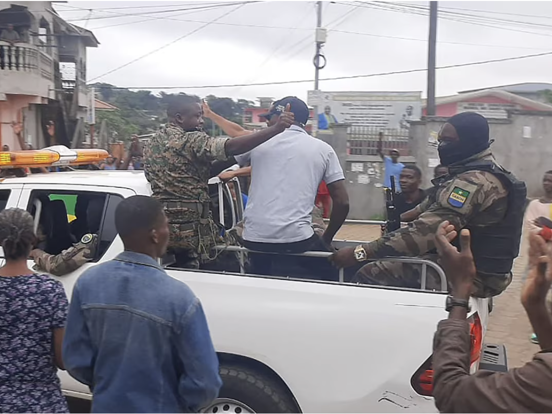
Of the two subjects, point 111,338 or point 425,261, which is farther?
point 425,261

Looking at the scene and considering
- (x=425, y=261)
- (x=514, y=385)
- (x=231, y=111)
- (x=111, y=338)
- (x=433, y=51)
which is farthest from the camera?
(x=433, y=51)

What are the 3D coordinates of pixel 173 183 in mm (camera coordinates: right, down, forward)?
(-573, -131, 3279)

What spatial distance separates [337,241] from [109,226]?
1.53 m

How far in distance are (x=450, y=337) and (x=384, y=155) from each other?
388 inches

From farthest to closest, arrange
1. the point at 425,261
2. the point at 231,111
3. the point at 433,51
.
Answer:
the point at 433,51 > the point at 231,111 > the point at 425,261

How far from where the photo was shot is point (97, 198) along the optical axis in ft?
11.2

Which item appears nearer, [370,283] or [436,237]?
[436,237]

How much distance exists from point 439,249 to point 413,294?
0.96 meters

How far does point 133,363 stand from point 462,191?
1733 millimetres

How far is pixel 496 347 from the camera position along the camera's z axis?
132 inches

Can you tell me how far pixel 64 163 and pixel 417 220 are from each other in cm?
253

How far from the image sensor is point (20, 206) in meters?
3.45

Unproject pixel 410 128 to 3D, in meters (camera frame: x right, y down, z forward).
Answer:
(2.88, -1.68, 12.57)

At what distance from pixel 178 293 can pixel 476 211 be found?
5.28ft

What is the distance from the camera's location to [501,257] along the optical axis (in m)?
2.90

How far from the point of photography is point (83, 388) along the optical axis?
3204mm

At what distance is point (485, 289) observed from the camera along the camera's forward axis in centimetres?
293

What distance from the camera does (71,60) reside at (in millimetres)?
16790

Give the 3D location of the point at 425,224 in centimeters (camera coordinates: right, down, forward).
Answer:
(73, 9, 290)

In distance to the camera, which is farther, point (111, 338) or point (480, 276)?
point (480, 276)

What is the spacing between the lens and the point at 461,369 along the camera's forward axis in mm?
1693

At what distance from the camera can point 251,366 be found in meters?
2.91
